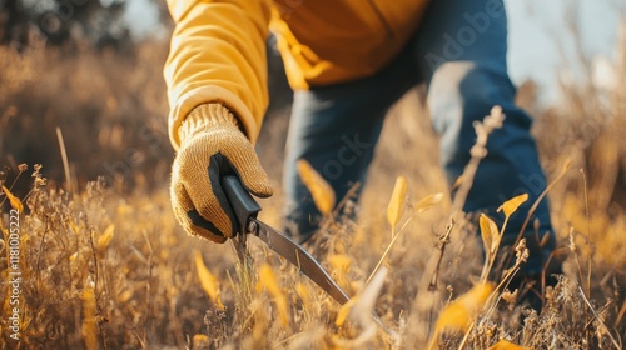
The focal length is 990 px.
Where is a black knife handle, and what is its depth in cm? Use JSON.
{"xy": [239, 201], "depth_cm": 119.3}
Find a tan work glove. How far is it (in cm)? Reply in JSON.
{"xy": [208, 169], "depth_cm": 120.5}
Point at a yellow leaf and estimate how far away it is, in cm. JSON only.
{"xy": [274, 291], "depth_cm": 99.3}
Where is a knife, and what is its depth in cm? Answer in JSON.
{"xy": [276, 238], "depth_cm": 116.2}
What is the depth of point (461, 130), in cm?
144.1
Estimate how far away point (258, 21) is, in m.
1.414
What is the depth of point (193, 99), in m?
1.265
